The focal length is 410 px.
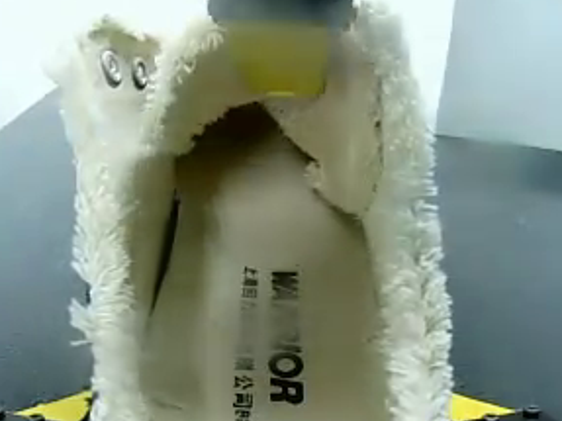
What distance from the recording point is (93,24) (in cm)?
9.2

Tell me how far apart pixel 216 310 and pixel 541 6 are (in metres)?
0.310

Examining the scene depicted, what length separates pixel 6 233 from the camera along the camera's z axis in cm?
18.0

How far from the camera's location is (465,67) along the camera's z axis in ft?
0.892

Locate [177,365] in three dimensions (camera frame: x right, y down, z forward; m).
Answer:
(-0.026, 0.038, 0.096)

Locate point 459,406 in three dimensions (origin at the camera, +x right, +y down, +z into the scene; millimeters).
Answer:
(44, 47, 86)

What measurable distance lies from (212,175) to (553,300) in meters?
0.156

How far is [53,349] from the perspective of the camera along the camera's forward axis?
0.406ft

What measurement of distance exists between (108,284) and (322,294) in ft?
0.200

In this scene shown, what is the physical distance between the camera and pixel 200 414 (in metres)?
0.085

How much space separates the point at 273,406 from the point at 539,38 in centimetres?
31.6

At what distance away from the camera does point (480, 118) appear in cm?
29.4

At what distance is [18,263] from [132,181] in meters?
0.115

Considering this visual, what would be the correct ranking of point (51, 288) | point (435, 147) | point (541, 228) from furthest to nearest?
point (435, 147) > point (541, 228) > point (51, 288)

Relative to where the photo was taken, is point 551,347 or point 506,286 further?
point 506,286

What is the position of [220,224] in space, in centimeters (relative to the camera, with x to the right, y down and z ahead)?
(-1.9, 0.4, 12.9)

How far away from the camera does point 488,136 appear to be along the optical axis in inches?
11.91

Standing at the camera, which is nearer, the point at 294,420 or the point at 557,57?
the point at 294,420

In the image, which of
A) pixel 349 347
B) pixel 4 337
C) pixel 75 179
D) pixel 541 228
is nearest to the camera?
pixel 349 347

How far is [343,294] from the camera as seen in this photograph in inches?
4.47

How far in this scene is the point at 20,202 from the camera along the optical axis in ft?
0.671

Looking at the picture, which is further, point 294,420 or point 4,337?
point 4,337

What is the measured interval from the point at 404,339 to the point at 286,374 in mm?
35
